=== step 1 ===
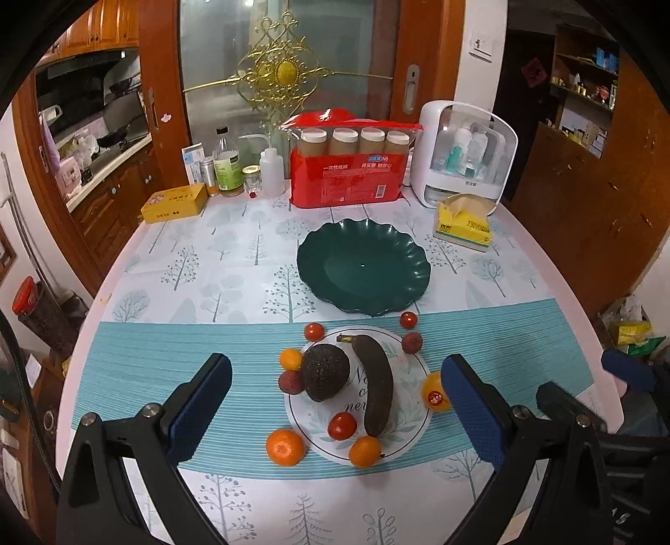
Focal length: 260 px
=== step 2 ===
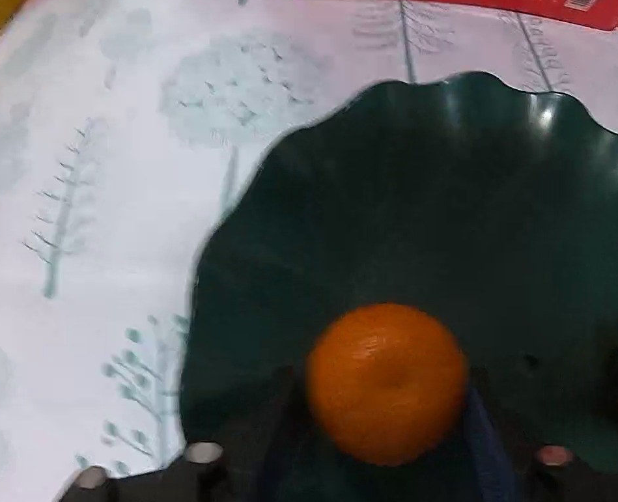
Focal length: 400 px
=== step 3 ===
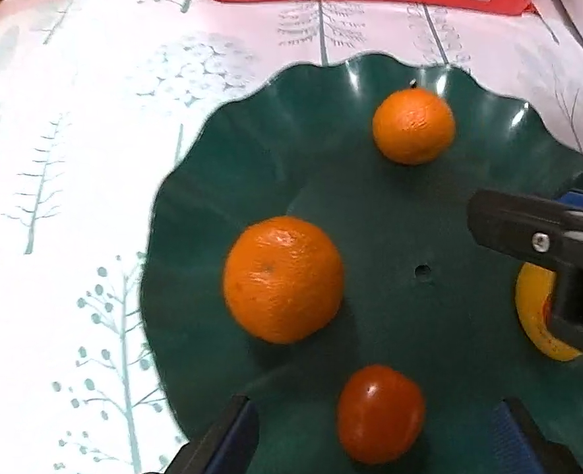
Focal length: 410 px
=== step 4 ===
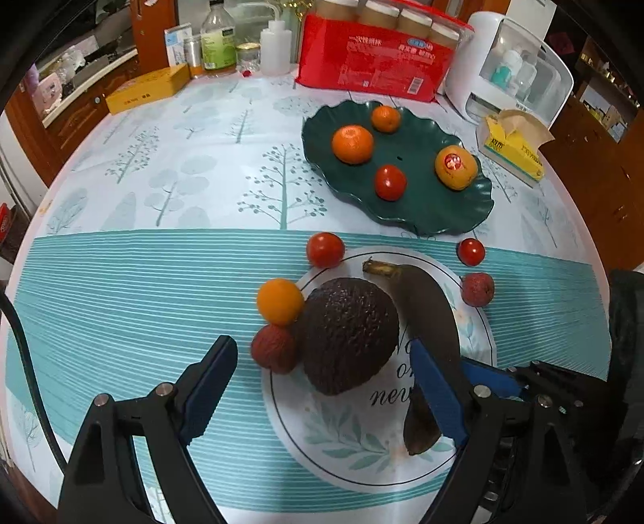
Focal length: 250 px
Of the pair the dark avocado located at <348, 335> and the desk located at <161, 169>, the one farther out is the desk.
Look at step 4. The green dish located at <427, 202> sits 24.1 cm from the camera.
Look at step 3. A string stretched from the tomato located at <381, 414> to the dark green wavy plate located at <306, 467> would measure 3.6 cm.
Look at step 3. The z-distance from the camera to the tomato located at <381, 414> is 12.7 cm.
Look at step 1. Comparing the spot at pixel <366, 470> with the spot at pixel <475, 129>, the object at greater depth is the spot at pixel <475, 129>.
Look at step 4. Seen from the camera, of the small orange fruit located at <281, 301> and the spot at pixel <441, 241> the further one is the spot at pixel <441, 241>.
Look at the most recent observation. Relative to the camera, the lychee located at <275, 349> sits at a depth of 14.0 cm.
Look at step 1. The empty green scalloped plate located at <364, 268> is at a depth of 46.3 cm.
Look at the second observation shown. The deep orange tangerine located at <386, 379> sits 9.4 cm from the camera.
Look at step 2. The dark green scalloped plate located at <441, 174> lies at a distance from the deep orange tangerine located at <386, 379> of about 9.1 cm.
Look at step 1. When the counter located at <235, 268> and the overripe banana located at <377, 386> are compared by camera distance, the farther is the counter.
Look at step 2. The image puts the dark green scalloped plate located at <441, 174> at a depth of 15.1 cm.
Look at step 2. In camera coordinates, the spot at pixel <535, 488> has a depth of 5.9 cm.
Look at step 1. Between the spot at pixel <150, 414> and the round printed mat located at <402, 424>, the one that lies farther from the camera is the round printed mat located at <402, 424>.
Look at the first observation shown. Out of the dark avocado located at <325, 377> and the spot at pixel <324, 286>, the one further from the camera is the spot at pixel <324, 286>.
